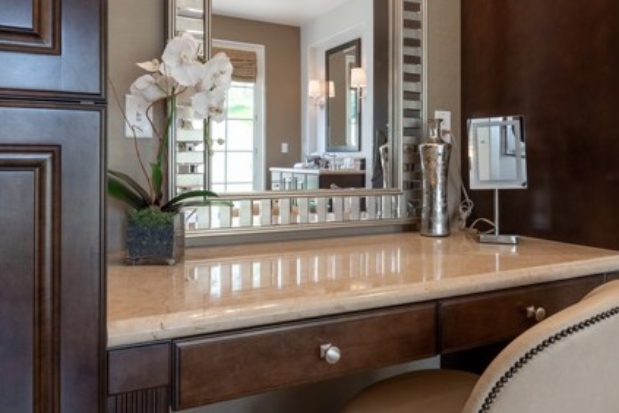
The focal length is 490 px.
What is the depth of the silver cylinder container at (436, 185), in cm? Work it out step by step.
Endpoints: (434, 119), (434, 237)
Physical size ≈ 40.2 cm
Size in pixels = 237 - 119 = 118 px
Depth = focal length * physical size / size in pixels = 490 * 40.2 / 118 = 166.9 cm
